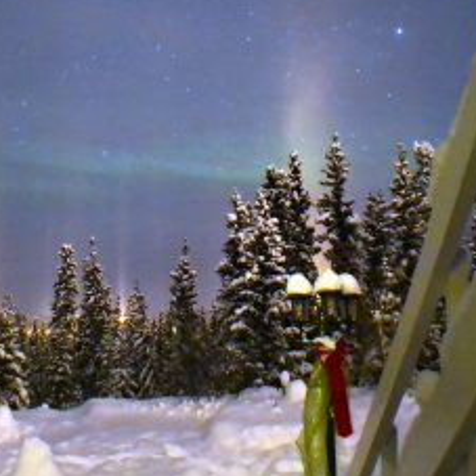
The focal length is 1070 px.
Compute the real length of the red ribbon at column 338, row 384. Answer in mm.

Probably 420 mm.

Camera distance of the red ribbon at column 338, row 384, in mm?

Around 4644 mm.

